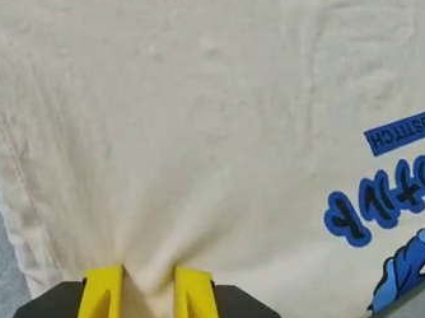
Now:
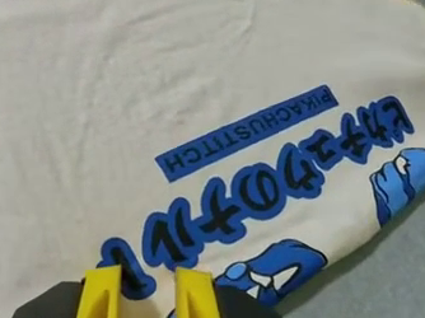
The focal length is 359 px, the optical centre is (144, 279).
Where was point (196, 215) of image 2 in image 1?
[393, 187]
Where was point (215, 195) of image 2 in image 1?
[404, 173]
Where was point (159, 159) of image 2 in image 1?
[366, 134]
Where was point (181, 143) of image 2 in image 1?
[379, 124]
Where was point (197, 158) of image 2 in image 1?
[391, 140]
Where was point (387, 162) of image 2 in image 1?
out of view
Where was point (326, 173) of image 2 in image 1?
out of view
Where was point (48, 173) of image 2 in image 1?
[287, 127]
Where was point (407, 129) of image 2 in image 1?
out of view
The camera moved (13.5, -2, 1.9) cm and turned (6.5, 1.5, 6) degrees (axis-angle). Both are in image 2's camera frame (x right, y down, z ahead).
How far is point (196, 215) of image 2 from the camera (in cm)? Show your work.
Same point in image 1: (393, 187)
Lens distortion: too large to triangulate
Depth by eye ≈ 21.0 cm
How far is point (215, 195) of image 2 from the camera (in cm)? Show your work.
Same point in image 1: (404, 173)
Lens distortion: too large to triangulate
Depth by eye ≈ 21.4 cm
